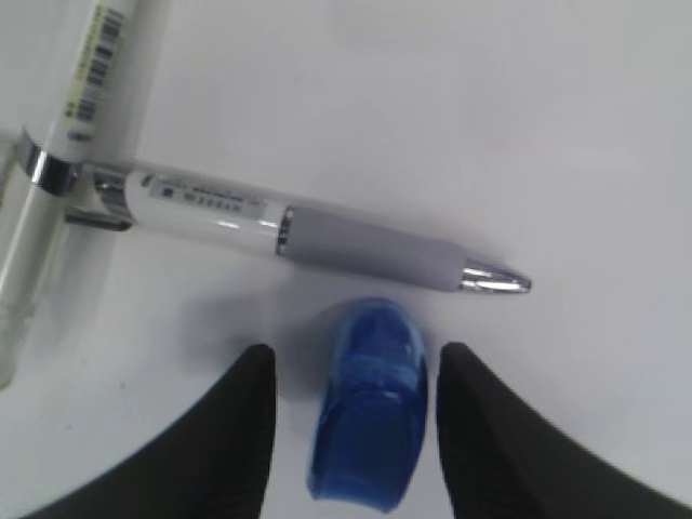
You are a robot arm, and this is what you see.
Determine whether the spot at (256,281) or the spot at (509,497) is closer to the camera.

the spot at (509,497)

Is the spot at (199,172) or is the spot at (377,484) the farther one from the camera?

the spot at (199,172)

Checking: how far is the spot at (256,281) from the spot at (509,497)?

about 7.2 cm

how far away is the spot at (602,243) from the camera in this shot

about 11.8 cm

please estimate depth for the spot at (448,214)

about 11.8 cm

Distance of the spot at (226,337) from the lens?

about 13.0 cm

